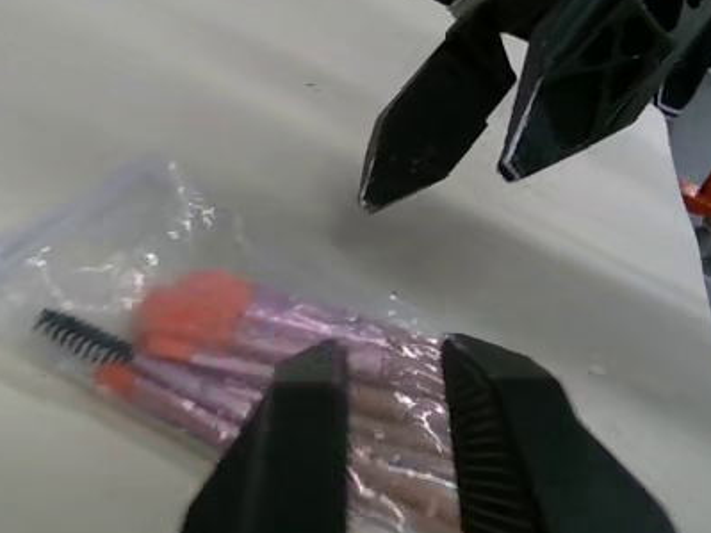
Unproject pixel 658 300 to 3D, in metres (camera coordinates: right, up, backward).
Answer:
(0.131, -0.015, -0.306)

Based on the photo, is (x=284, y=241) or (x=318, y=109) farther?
(x=318, y=109)

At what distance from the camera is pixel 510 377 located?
0.080 m

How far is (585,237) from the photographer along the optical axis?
329mm

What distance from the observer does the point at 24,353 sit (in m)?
0.159

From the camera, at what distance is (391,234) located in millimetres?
261

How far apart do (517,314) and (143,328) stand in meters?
0.134

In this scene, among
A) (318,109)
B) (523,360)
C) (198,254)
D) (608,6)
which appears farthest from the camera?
(318,109)

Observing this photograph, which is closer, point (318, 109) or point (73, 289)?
point (73, 289)

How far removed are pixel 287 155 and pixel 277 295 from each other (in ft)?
0.294

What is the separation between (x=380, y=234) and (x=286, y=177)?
0.041 metres

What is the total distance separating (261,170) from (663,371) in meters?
0.166

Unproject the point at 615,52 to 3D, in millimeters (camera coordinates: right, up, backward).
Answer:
(56, 46, -154)

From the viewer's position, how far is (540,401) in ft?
0.249

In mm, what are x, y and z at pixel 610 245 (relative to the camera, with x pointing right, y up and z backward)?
(120, 10, -333)

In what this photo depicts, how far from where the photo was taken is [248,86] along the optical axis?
315mm

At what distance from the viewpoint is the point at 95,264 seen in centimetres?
18.8

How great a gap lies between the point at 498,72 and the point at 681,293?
152 mm

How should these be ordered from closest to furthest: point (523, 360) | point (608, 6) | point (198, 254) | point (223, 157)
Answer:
point (523, 360), point (608, 6), point (198, 254), point (223, 157)

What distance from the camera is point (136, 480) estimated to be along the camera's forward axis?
0.145 m

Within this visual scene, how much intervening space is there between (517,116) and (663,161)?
0.372 m

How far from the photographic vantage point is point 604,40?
151mm

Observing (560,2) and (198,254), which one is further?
(198,254)
